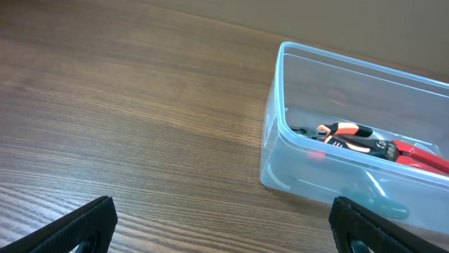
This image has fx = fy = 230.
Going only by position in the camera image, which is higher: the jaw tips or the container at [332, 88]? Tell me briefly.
In the camera image, the container at [332, 88] appears higher than the jaw tips.

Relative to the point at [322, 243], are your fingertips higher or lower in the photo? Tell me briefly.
In the photo, the fingertips appear higher than the point at [322, 243].

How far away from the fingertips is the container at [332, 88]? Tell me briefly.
The container is 31.8 centimetres away.

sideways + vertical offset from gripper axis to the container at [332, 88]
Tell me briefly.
You'd move 16.6 centimetres to the right and 2.8 centimetres down.

